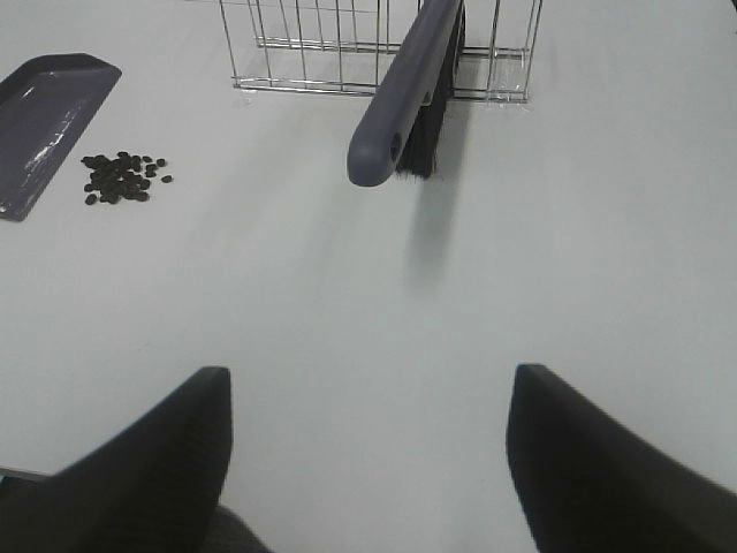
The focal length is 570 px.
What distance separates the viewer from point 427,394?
370mm

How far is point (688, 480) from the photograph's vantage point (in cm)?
7.7

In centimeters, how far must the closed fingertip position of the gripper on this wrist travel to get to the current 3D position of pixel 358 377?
26.4

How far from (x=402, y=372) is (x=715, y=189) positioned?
311 mm

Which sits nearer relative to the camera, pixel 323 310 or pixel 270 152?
pixel 323 310

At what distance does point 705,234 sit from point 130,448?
0.471 meters

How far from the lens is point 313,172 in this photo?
50.9cm

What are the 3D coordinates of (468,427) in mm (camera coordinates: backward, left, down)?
(-355, -61, 105)

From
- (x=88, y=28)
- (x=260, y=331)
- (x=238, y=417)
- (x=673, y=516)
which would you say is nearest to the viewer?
(x=673, y=516)

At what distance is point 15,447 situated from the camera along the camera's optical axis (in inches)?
14.06

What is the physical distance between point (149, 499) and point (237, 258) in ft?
1.242

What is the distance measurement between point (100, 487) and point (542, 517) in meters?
0.073

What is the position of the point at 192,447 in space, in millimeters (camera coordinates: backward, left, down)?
(-94, 29, 31)

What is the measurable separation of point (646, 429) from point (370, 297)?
195mm

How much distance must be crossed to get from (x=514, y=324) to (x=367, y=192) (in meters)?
0.169

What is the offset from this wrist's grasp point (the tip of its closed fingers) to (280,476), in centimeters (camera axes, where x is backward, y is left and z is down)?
(-22.0, 5.2, 9.8)

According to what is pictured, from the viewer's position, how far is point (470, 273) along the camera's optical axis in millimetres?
431

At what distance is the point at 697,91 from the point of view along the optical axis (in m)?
0.565

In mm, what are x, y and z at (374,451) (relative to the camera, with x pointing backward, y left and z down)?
(-348, -4, 117)

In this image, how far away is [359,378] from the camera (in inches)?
14.92

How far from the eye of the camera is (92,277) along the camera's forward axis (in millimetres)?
439

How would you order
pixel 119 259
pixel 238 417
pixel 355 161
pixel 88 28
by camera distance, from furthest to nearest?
1. pixel 88 28
2. pixel 119 259
3. pixel 238 417
4. pixel 355 161

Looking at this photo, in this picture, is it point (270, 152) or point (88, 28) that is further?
point (88, 28)

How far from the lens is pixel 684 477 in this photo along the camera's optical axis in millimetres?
78

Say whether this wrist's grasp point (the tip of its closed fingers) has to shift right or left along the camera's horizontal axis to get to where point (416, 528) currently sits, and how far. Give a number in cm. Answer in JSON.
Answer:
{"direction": "right", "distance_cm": 2.6}

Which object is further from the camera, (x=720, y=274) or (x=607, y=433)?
(x=720, y=274)

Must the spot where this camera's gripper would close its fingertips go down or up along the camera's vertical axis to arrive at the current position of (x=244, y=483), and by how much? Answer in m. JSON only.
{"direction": "down", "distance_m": 0.101}
